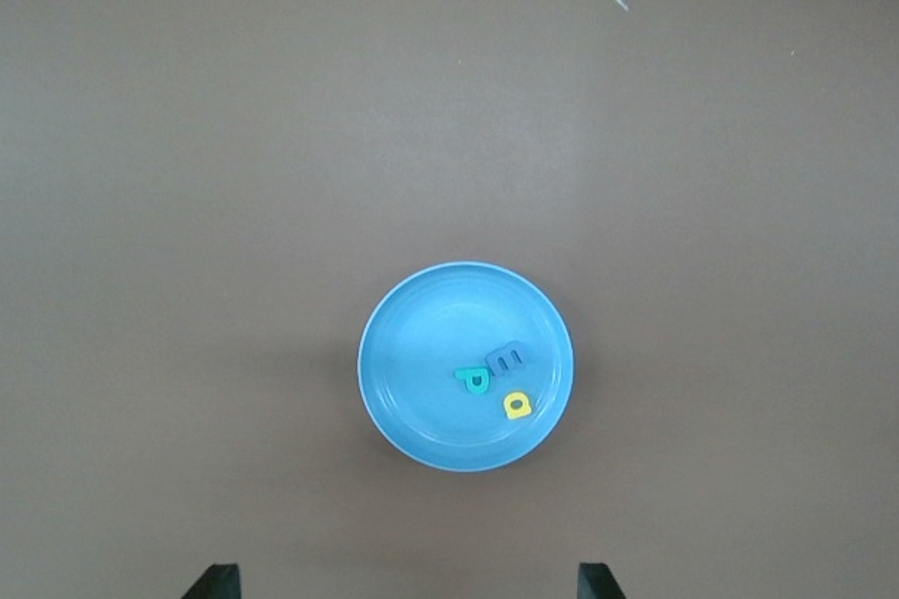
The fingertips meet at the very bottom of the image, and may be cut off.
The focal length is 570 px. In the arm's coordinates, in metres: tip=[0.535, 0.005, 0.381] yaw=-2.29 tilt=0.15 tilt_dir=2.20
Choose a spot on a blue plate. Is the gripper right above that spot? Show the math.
Blue plate: at (467, 354)
Going straight down, the gripper lands at: (449, 329)
Gap right in the image ~ 0.017 m
Gap up in the image ~ -0.024 m
Image right, in the arm's axes = (cos(yaw), sin(yaw)) = (cos(-2.29), sin(-2.29)) = (-0.659, -0.752)
Image up, in the arm's axes = (-sin(yaw), cos(yaw)) = (0.752, -0.659)
Move = gap right * image right + gap up * image up = 0.017 * (-0.659, -0.752) + (-0.024) * (0.752, -0.659) = (-0.029, 0.003) m
Target = tip + move = (0.535, 0.005) + (-0.029, 0.003) = (0.506, 0.008) m
Length of the move = sqrt((-0.029)**2 + 0.003**2) = 0.029 m
Lined up (within 0.02 m)? 0.029 >= 0.02, so no
